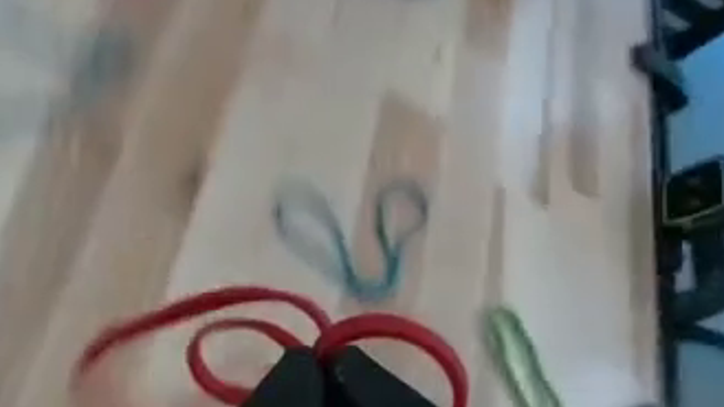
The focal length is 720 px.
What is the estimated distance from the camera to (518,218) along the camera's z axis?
18.67 inches

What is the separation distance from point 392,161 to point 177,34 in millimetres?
145

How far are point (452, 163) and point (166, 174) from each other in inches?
7.50

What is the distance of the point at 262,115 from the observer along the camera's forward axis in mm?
394

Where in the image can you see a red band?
(218, 324)

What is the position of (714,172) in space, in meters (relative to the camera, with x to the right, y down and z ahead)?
(0.239, -0.020, 0.527)

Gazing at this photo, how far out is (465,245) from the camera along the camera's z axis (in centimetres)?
43.9

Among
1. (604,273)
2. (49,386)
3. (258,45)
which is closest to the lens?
(49,386)

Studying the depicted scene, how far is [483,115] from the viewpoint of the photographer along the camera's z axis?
496 millimetres

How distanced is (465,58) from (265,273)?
236 mm

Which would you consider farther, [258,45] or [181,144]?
[258,45]

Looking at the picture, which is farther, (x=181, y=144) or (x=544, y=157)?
(x=544, y=157)

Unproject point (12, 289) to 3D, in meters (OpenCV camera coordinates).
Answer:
(-0.148, 0.036, 0.283)

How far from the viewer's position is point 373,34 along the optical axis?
0.47 m

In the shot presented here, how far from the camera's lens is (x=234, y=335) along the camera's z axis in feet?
1.09

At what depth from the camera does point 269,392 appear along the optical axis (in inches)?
3.37

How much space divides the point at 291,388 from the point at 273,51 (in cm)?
35.1

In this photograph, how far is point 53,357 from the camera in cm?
28.2
